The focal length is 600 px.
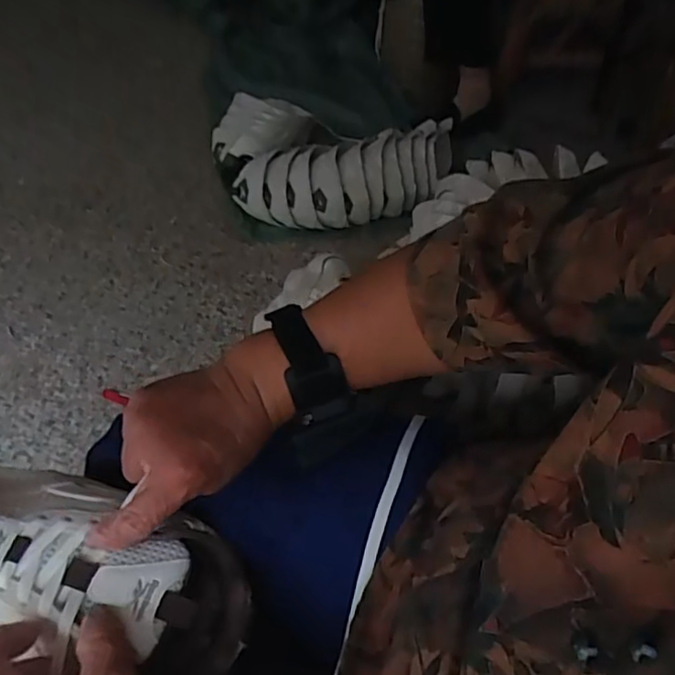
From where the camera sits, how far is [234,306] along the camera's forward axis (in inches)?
42.66

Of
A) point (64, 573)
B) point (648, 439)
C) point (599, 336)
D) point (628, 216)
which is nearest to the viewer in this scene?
point (648, 439)

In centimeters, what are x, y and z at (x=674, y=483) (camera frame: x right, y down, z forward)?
(11.4, 4.9, 20.0)

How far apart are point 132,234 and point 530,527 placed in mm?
1113

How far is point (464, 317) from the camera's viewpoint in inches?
12.92

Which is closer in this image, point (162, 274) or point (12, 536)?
point (12, 536)

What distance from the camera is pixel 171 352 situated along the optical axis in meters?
1.01

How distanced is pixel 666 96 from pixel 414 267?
1133mm

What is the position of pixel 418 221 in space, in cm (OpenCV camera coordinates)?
(12.4, -17.6, 91.2)

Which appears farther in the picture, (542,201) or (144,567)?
(144,567)

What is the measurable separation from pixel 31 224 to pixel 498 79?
3.281 feet

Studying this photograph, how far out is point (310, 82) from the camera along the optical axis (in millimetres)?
1419

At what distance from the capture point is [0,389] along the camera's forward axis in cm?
97.0

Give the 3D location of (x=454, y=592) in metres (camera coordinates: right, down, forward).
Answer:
(0.058, 0.127, 0.299)

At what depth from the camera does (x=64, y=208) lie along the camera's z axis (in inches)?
48.85

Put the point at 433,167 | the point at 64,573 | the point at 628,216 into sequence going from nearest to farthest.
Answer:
the point at 628,216 → the point at 64,573 → the point at 433,167

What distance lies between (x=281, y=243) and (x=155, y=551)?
0.85 m

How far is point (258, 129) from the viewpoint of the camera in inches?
47.74

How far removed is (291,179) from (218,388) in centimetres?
77.1

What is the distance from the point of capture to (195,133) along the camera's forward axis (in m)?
1.39

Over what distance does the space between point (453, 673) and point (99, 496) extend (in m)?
0.25

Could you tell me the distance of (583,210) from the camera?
11.24 inches

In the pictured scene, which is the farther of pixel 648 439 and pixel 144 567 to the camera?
pixel 144 567
